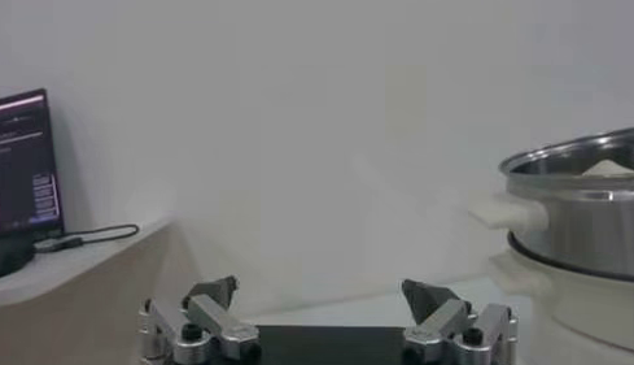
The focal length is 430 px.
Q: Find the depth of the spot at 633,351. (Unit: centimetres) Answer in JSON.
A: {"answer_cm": 31.2}
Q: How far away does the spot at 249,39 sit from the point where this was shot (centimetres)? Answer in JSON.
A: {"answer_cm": 70.8}
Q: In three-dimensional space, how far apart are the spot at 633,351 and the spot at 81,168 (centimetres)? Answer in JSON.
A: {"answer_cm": 80.8}
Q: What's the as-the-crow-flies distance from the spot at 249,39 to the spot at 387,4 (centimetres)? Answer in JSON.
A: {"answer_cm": 23.1}
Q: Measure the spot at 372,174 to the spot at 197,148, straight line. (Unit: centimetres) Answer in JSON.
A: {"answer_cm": 30.3}
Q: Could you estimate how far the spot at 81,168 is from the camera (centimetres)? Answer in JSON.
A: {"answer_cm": 75.8}
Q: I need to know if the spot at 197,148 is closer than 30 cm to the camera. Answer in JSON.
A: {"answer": false}
